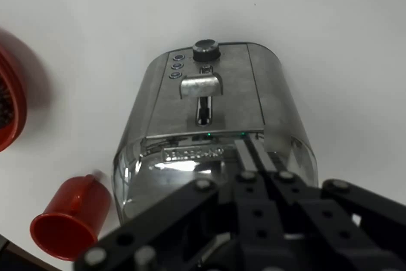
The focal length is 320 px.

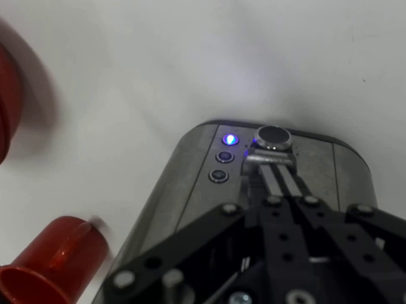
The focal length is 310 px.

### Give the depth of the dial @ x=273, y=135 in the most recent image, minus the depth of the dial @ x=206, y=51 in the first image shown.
-96 mm.

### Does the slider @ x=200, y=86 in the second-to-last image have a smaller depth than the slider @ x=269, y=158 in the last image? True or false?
False.

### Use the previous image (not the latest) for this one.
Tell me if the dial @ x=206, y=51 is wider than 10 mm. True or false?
True.

